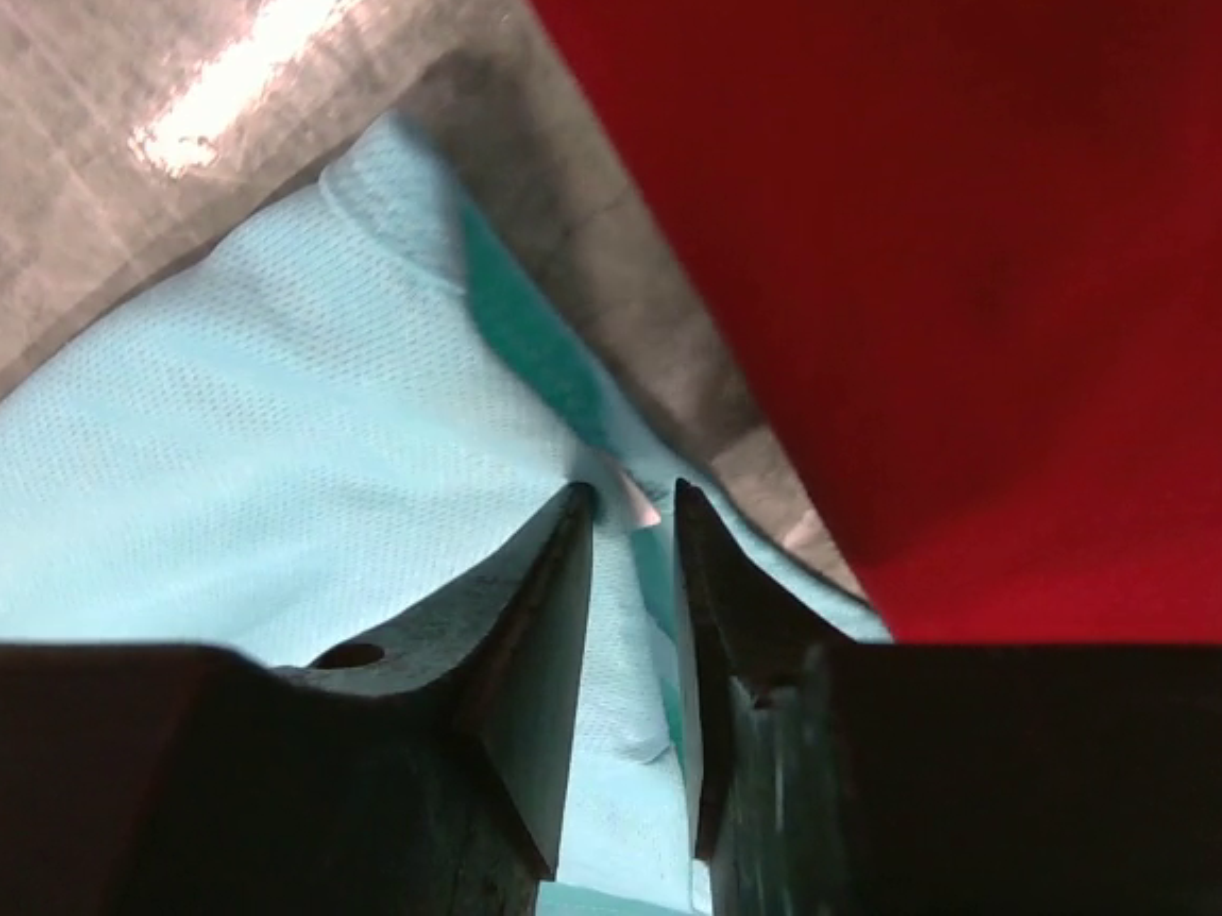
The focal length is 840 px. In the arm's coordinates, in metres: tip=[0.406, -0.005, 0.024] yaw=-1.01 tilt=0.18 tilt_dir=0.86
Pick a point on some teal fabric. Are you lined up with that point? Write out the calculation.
Teal fabric: at (307, 428)
Spot straight below the gripper: (633, 486)
Offset right in the image ~ -0.058 m
Offset up in the image ~ 0.011 m
Image right, in the arm's axes = (cos(yaw), sin(yaw)) = (cos(-1.01), sin(-1.01)) = (0.532, -0.847)
Image up, in the arm's axes = (-sin(yaw), cos(yaw)) = (0.847, 0.532)
Move = offset right * image right + offset up * image up = -0.058 * (0.532, -0.847) + 0.011 * (0.847, 0.532) = (-0.022, 0.055) m
Goal = tip + move = (0.406, -0.005) + (-0.022, 0.055) = (0.384, 0.050) m
Length of the move = sqrt((-0.022)**2 + 0.055**2) = 0.059 m
Lined up (within 0.02 m)? 0.059 >= 0.02, so no
